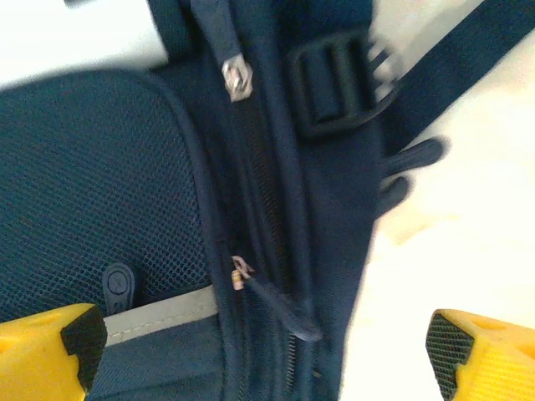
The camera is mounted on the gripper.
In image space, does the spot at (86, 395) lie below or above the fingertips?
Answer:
In the picture, the spot at (86, 395) is below the fingertips.
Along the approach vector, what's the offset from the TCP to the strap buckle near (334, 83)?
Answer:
54 millimetres or so.
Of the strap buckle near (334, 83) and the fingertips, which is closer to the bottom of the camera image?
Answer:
The fingertips are closer to the bottom edge than the strap buckle near (334, 83).
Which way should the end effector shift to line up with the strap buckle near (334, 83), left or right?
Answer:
Hmm, right.
